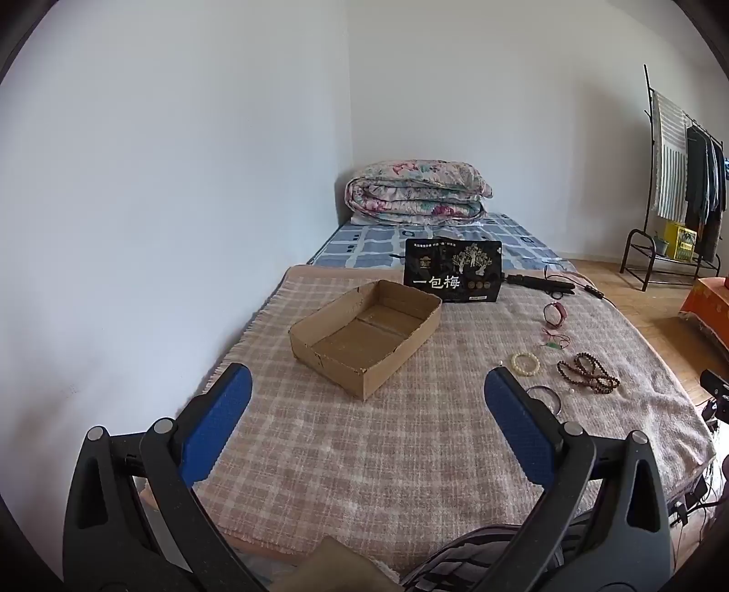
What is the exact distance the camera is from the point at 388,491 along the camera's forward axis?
0.872 ft

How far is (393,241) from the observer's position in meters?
1.156

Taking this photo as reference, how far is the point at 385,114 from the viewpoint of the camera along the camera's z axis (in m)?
1.574

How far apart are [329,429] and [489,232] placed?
1.242 metres

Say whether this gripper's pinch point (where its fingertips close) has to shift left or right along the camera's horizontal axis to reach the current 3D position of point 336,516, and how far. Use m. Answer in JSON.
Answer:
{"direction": "left", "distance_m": 0.032}

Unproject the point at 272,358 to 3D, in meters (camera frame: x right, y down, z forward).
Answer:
(-0.171, 0.132, 0.483)

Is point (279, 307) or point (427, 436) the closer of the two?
point (427, 436)

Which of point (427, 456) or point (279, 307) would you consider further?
point (279, 307)

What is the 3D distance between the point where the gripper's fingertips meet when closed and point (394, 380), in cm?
32.9

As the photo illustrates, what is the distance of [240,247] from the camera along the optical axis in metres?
0.568

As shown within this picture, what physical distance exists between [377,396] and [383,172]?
1.145 meters

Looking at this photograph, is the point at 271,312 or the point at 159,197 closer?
the point at 159,197

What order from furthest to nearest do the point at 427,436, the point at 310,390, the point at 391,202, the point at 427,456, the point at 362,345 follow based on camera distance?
1. the point at 391,202
2. the point at 362,345
3. the point at 310,390
4. the point at 427,436
5. the point at 427,456

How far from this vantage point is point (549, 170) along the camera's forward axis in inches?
61.04

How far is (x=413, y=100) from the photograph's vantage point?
59.28 inches

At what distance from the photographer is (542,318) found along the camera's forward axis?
22.03 inches

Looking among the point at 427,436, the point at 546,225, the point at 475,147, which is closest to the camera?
the point at 427,436

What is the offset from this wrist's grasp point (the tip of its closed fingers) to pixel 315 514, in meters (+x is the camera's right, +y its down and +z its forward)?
(-0.056, 0.224, 0.106)

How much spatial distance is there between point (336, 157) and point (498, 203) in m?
1.147

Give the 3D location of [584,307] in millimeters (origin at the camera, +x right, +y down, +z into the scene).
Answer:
(586, 56, 581)

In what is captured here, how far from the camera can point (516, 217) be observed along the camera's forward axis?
174.6 centimetres

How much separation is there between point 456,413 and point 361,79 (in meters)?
1.910

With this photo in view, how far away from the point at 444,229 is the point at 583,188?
1342 millimetres

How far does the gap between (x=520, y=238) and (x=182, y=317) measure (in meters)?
1.363

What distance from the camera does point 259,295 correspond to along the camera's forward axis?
662 millimetres

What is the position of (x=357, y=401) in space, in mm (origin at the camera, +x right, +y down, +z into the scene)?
(-12, 173, 400)

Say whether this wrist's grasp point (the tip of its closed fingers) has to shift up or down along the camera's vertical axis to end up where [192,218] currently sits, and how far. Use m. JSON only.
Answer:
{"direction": "up", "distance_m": 0.151}
